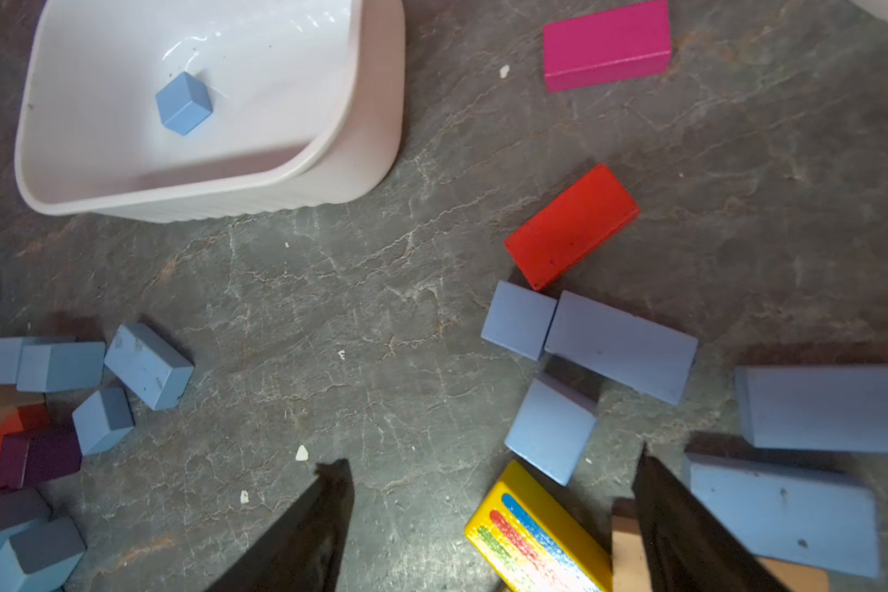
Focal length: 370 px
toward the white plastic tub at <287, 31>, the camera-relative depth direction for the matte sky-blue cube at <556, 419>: farther
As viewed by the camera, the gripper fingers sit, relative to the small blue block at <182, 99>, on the right.
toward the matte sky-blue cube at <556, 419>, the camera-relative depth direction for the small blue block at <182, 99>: closer
